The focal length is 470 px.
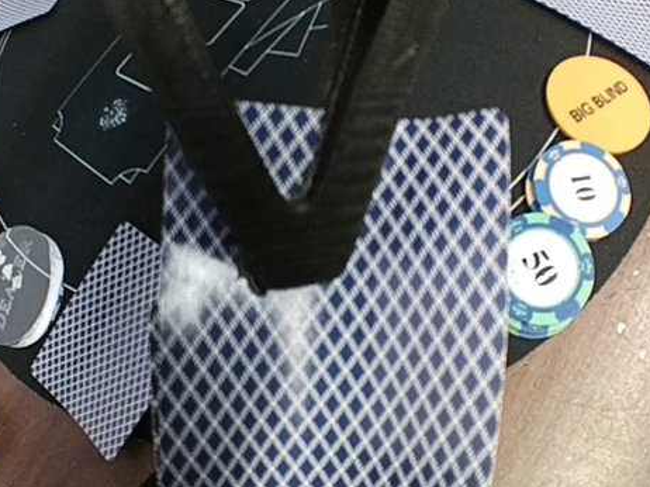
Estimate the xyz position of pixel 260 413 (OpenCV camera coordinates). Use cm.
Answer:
(-0.9, 2.5, 6.6)

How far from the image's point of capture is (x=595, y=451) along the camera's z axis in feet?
0.46

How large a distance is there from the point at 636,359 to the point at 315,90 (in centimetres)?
17.1

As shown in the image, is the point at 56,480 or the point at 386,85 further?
the point at 56,480

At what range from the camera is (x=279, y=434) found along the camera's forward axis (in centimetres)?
6.5

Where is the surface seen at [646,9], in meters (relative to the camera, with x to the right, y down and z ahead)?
(0.164, -0.117, 0.182)

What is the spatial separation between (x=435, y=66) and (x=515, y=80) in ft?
0.12

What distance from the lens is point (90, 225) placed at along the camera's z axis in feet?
0.67

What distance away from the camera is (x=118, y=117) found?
0.724ft

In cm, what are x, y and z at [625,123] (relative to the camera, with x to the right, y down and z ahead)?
(12.5, -4.9, 16.5)

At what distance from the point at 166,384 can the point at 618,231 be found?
0.541ft

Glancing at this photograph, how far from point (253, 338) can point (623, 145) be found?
17.0cm

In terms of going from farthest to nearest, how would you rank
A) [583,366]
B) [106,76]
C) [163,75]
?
1. [106,76]
2. [583,366]
3. [163,75]

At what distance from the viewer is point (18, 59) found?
0.859 feet

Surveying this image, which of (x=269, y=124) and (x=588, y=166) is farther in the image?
(x=588, y=166)

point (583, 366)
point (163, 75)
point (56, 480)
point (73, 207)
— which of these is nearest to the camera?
point (163, 75)

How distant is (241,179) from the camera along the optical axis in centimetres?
6.7

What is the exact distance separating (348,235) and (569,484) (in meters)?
0.14

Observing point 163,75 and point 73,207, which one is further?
point 73,207

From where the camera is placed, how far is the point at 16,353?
191 mm

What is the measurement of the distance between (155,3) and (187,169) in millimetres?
28

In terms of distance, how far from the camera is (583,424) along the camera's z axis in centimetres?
14.3

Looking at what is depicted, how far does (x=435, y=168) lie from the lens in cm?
7.2
